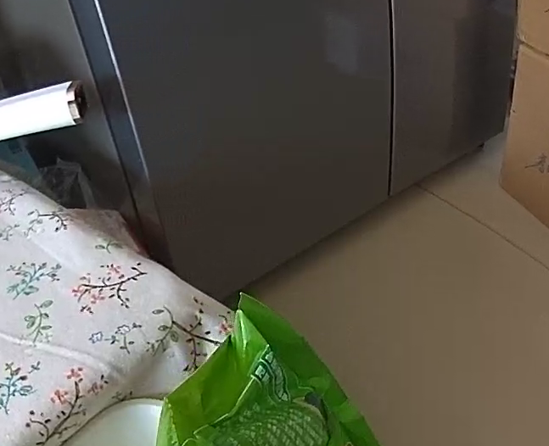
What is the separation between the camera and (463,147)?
99.3 centimetres

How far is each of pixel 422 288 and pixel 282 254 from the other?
0.22 metres

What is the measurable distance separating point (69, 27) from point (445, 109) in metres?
0.64

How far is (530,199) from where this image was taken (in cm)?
91.6

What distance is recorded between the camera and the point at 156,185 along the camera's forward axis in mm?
553

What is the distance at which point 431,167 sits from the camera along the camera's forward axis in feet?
3.08

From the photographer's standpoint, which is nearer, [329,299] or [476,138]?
[329,299]

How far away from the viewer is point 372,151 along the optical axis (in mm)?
790

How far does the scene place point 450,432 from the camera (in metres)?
0.59

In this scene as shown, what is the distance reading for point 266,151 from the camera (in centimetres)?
64.4

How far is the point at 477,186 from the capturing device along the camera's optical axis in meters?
0.99

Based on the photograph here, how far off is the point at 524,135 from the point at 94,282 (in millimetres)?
814

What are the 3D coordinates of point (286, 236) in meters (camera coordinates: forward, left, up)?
(0.737, -0.017, -0.019)

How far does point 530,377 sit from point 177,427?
0.66 meters

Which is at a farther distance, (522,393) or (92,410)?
(522,393)

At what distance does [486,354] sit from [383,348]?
0.502ft

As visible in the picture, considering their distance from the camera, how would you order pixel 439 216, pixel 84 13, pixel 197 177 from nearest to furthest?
pixel 84 13, pixel 197 177, pixel 439 216

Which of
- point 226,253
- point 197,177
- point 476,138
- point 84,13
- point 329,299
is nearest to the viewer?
point 84,13

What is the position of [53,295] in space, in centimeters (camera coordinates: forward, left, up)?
(36.4, 16.5, -5.1)

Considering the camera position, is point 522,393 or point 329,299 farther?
point 329,299

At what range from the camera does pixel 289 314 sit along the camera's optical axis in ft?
2.43

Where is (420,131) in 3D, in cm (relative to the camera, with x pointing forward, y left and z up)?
(85.9, -24.9, 16.3)

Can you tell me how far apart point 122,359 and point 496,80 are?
37.74 inches
